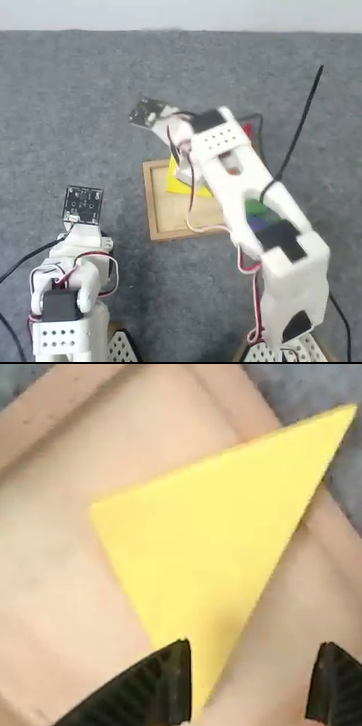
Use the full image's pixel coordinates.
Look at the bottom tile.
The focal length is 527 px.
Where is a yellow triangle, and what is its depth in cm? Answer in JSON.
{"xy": [212, 529], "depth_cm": 13.3}
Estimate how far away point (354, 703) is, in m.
0.10
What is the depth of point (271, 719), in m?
0.16
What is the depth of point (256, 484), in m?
0.13
